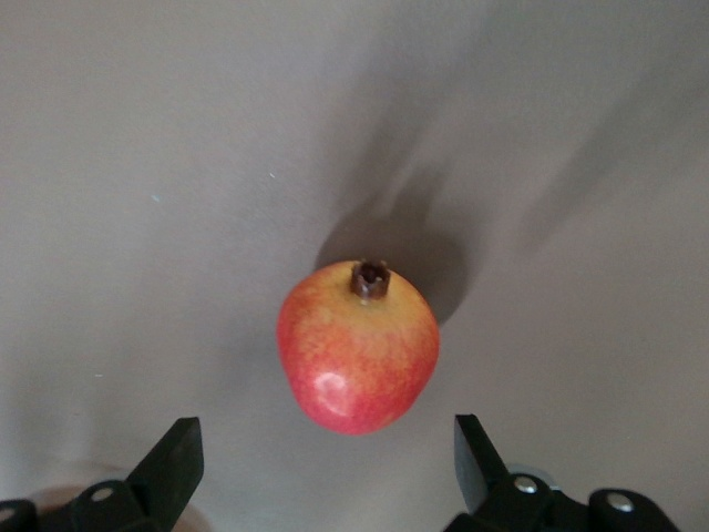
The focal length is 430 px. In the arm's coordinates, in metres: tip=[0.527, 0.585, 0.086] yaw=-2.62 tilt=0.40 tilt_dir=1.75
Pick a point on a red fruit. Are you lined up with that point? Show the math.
Red fruit: at (358, 331)
Spot straight below the gripper: (333, 403)
Gap right in the image ≈ 0.009 m
Gap up in the image ≈ 0.026 m
Image right, in the arm's axes = (cos(yaw), sin(yaw)) = (cos(-2.62), sin(-2.62)) = (-0.867, -0.498)
Image up, in the arm's axes = (-sin(yaw), cos(yaw)) = (0.498, -0.867)
Move = gap right × image right + gap up × image up = 0.009 × (-0.867, -0.498) + 0.026 × (0.498, -0.867) = (0.005, -0.027) m
Target = tip + move = (0.527, 0.585) + (0.005, -0.027) = (0.532, 0.558) m
Length of the move = √(0.005² + (-0.027)²) = 0.027 m
Lined up (within 0.02 m)? 0.027 ≥ 0.02, so no
